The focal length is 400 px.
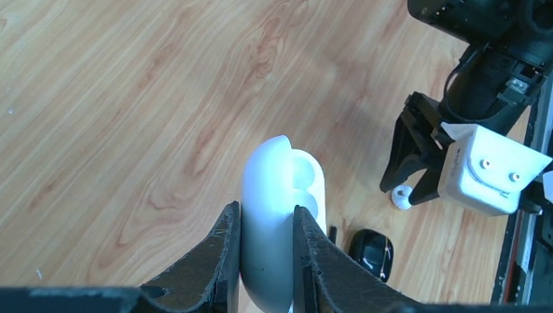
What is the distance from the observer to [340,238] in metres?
0.40

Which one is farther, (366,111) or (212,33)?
(366,111)

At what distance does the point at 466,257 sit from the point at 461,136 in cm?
25.6

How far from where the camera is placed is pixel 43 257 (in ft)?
0.94

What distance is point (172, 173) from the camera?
0.35 metres

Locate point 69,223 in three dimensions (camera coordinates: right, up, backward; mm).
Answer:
(-157, -51, -301)

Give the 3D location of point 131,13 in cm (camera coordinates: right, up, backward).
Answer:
(-13.6, 13.3, -37.6)

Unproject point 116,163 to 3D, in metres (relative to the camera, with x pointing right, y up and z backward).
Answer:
(-0.132, -0.006, -0.329)

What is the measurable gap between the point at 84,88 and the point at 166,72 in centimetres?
7.3

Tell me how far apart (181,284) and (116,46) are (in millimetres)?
333

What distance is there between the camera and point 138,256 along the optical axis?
315 millimetres

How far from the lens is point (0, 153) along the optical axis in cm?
29.6

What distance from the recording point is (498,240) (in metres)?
0.49

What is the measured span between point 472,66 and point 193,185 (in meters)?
0.24

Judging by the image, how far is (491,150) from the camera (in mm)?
242

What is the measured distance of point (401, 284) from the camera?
0.41 metres

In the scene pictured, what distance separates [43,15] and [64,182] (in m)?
0.15

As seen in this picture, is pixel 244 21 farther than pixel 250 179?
Yes

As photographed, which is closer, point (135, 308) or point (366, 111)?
point (135, 308)

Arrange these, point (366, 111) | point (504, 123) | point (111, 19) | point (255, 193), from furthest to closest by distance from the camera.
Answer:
point (366, 111)
point (111, 19)
point (504, 123)
point (255, 193)

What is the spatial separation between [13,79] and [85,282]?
16.9 centimetres

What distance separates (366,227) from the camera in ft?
1.36

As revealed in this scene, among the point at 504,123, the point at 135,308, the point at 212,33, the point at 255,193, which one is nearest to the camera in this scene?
the point at 135,308
